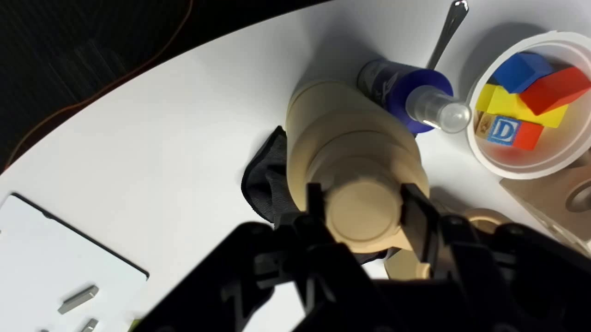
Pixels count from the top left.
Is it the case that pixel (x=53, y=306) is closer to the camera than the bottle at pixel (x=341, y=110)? no
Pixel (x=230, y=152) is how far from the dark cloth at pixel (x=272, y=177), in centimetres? 6.6 centimetres
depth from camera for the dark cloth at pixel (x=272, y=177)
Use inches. 14.7 inches
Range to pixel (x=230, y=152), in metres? 0.401 metres
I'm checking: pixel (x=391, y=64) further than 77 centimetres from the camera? no
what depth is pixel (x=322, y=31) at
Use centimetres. 35.7 centimetres
